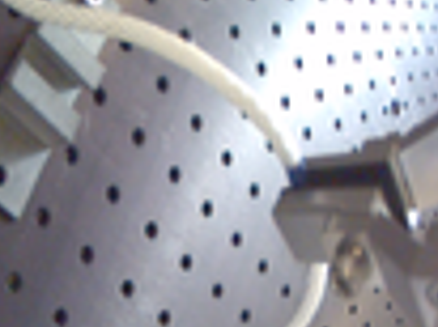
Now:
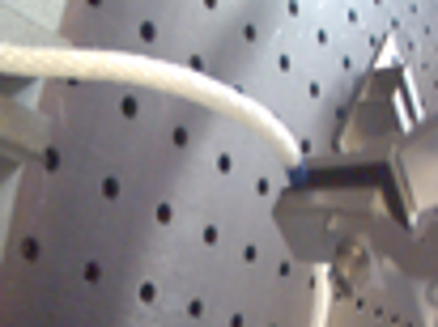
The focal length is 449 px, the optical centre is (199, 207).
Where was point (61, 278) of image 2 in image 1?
[62, 249]
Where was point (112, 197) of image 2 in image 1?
[114, 202]
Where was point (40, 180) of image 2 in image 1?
[61, 167]
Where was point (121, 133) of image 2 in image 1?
[128, 155]
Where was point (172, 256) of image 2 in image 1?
[152, 267]
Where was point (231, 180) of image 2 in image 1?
[211, 224]
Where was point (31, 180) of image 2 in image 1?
[54, 165]
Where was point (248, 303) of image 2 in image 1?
out of view
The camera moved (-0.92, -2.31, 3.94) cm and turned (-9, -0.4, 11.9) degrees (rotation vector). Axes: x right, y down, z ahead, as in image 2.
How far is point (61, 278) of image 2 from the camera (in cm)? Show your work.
In image 1: (62, 249)
Lens distortion: too large to triangulate
Depth by eye ≈ 15.4 cm
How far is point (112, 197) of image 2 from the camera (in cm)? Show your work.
In image 1: (114, 202)
Lens distortion: small
With the camera's turn undone = (114, 202) rotated by (9, 0.4, -11.9) degrees = (110, 149)
Parallax in y = 149 − 197 = -48 px
Pixels from centre = 149 − 207 = -58 px
Depth = (focal length × move down − pixels from centre × move ahead) / parallax = (449 × (-2.31) − (-58) × 3.94) / (-48) = (-1037.19 − (-228.52)) / (-48) = -808.67 / (-48) = 16.8 cm
